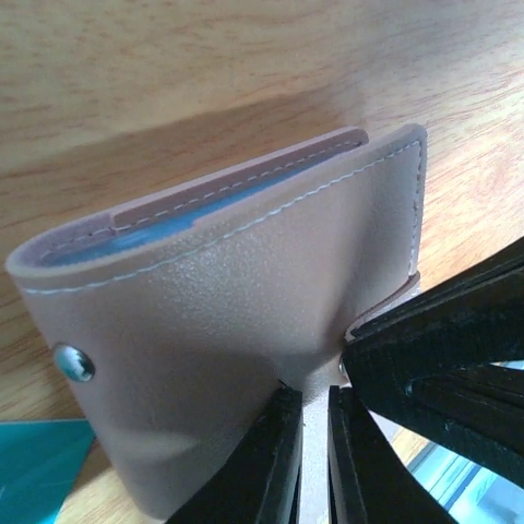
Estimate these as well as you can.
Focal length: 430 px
Operator: side-to-side offset of the card holder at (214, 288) from fingertips
Robot: left 1.6 cm
Operator: If I wanted my jaws lined up with the teal card, how far would I slide sideways?
A) right 4.8 cm
B) left 4.8 cm
Robot: B)
Operator: As viewed from the wrist camera, by how much is the card holder above or below the gripper's line?
A) down 3.8 cm
B) up 3.8 cm
Robot: B)
Operator: Estimate depth: the teal card.
A) 27.0 cm
B) 13.8 cm
C) 3.6 cm
D) 7.0 cm
Robot: D)
